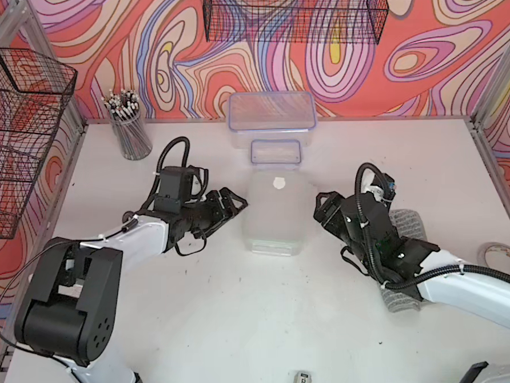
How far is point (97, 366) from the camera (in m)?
0.540
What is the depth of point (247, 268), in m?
0.933
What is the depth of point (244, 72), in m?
1.146
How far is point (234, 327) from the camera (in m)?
0.855
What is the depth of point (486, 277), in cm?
53.4
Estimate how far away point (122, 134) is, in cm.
106.1
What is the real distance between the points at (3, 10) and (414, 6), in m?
0.937
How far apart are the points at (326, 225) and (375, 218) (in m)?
0.144
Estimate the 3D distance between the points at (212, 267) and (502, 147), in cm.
84.9
